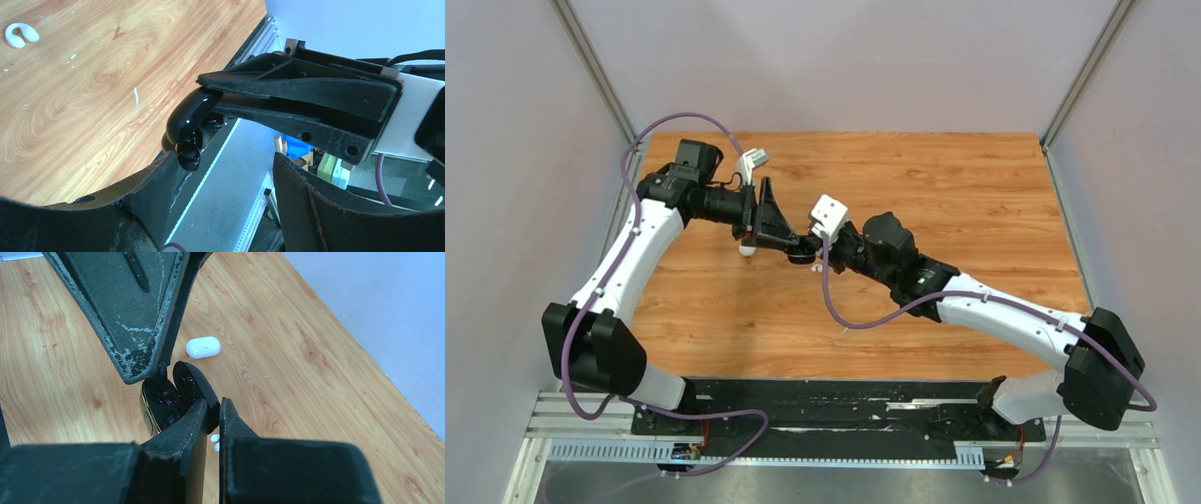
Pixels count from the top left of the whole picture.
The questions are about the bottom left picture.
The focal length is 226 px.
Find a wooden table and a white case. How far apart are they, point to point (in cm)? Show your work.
Wooden table: at (325, 378), depth ≈ 48.8 cm
White case: at (203, 347), depth ≈ 42.0 cm
Gap across the image ≈ 26.7 cm
Depth gap = 48.8 − 42.0 = 6.8 cm
Distance = √(gap across the image² + depth gap²) = √(26.7² + 6.8²) = 27.6 cm
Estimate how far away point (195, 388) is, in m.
0.144
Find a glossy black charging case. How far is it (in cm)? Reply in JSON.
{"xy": [185, 384], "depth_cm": 14.8}
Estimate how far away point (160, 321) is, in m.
0.087
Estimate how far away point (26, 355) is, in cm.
36.1
